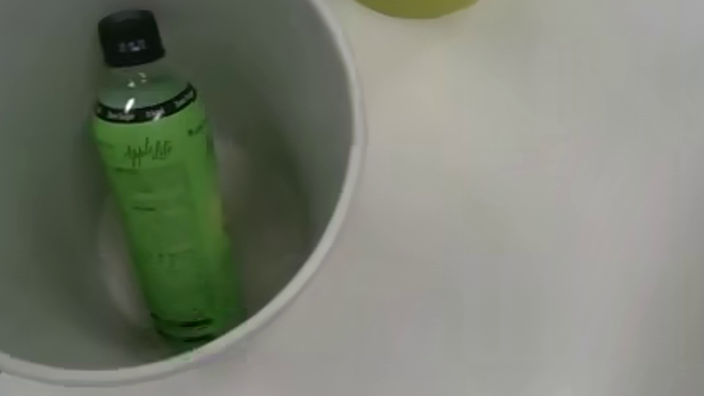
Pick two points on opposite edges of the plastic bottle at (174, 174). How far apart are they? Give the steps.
True size ≈ 5.9 cm
Edges: (112, 191), (215, 163)
Apparent size = √((215 − 112)² + (191 − 163)²) = 107 px
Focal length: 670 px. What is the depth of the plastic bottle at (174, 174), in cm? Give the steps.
Distance = focal length × true size ÷ apparent size = 670 × 5.9 ÷ 107 = 36.9 cm
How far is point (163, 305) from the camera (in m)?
0.411
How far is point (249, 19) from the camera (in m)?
0.335
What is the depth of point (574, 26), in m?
0.530
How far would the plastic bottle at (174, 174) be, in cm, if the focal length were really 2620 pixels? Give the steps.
Distance = focal length × true size ÷ apparent size = 2620 × 5.9 ÷ 107 = 144.5 cm
